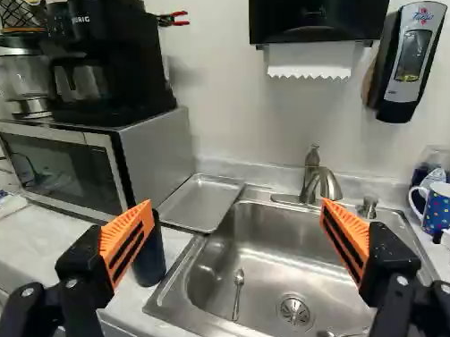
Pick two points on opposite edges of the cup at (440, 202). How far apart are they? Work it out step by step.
True size: about 12.5 cm
Edge pixels: (433, 182), (449, 226)
Apparent size = sqrt((449 - 433)^2 + (226 - 182)^2) = 47 px
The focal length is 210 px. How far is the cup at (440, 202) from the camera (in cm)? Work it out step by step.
Distance from the camera = focal length * true size / apparent size = 210 * 12.5 / 47 = 55.9 cm
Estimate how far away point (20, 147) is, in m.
0.664
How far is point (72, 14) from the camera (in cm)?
48.6
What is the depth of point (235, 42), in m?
0.747
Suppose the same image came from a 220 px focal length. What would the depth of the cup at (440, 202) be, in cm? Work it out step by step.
Distance from the camera = focal length * true size / apparent size = 220 * 12.5 / 47 = 58.5 cm
